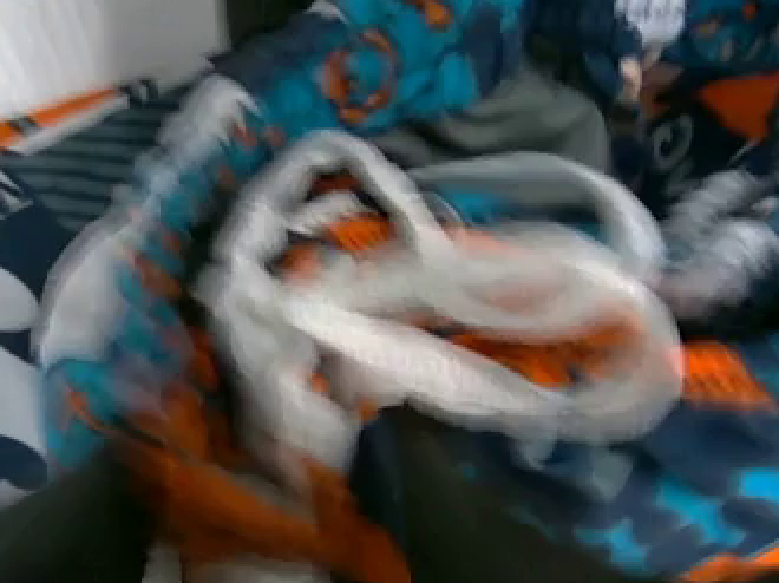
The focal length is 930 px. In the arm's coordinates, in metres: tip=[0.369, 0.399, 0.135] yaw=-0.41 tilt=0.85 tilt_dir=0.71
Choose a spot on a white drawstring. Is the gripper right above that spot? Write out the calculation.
White drawstring: at (435, 286)
Going straight down, the gripper lands at: (277, 409)
Gap right in the picture ≈ 0.010 m
Gap up in the picture ≈ 0.023 m
Picture right, in the arm's axes = (cos(yaw), sin(yaw)) = (cos(-0.41), sin(-0.41)) = (0.917, -0.399)
Picture up, in the arm's axes = (-sin(yaw), cos(yaw)) = (0.399, 0.917)
Move = gap right * picture right + gap up * picture up = 0.010 * (0.917, -0.399) + 0.023 * (0.399, 0.917) = (0.018, 0.017) m
Goal = tip + move = (0.369, 0.399) + (0.018, 0.017) = (0.387, 0.416) m
Length of the move = sqrt(0.018^2 + 0.017^2) = 0.025 m
Lined up (within 0.02 m)? 0.025 >= 0.02, so no
